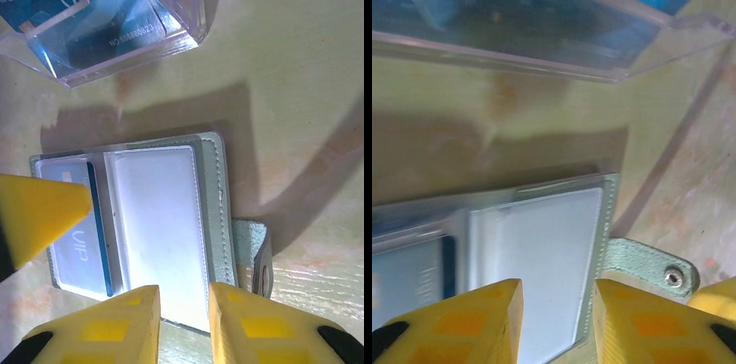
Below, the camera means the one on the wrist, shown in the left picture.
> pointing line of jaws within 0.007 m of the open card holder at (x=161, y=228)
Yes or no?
No
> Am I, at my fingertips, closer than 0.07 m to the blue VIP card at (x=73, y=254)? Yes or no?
No
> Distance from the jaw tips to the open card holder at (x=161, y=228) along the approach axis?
Around 0.06 m to go.
